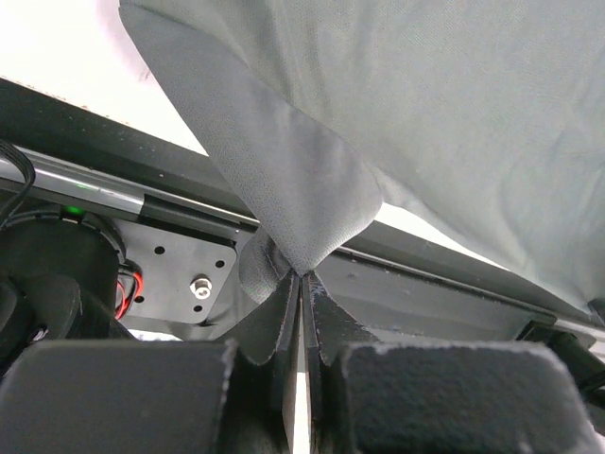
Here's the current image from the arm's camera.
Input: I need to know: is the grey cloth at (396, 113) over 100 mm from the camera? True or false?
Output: true
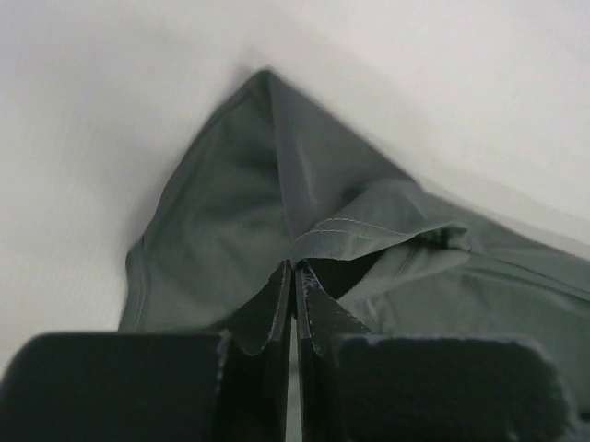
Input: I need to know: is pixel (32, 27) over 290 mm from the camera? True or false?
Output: false
